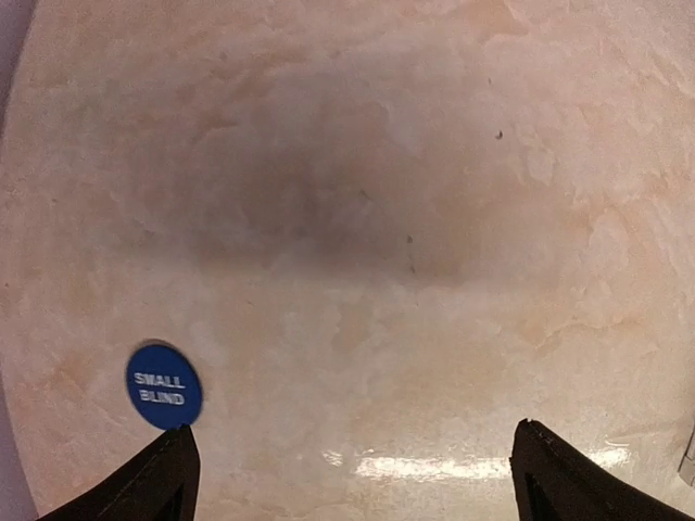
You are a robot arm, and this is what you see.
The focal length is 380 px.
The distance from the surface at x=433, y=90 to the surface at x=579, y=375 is 152mm.
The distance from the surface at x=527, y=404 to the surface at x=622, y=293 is 72mm.
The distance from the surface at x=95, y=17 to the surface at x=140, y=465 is 268mm.
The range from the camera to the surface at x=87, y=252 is 185mm.
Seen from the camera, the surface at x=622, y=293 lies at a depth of 154mm.
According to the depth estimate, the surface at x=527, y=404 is 161mm from the camera.
